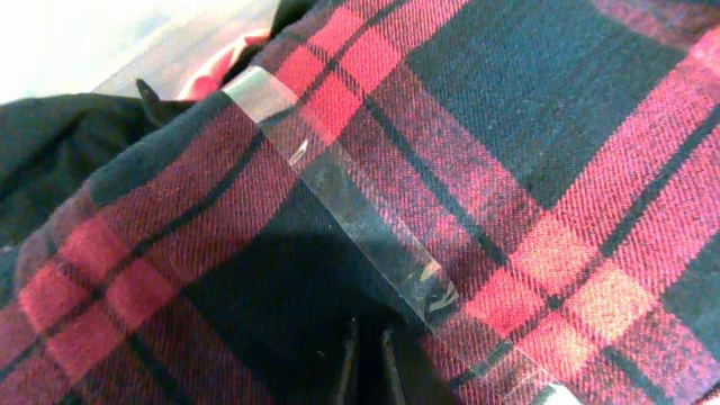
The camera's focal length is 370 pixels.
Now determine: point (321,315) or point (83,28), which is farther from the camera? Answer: Point (83,28).
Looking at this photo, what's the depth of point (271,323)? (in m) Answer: Around 0.090 m.
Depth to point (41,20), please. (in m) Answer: Around 0.267 m.
